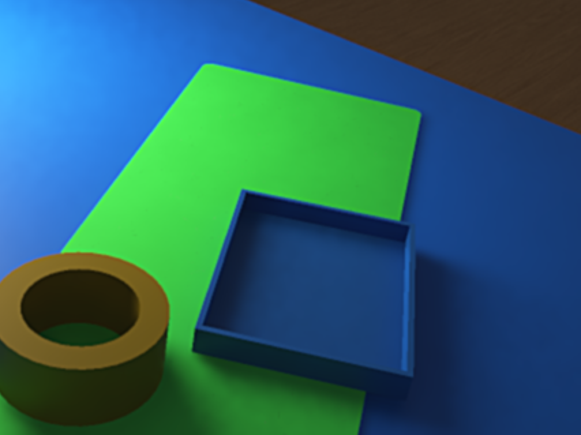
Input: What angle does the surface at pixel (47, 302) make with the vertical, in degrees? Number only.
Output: 0
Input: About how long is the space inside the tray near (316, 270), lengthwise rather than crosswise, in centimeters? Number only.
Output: 17.8
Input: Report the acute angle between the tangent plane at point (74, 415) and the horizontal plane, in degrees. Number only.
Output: 90
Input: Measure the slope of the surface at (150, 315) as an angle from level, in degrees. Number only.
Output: 0
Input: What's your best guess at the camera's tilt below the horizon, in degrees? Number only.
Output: 33
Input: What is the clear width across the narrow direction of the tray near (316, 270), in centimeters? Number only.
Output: 13.9
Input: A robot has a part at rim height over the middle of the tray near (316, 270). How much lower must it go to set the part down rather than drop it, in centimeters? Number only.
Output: 1.7
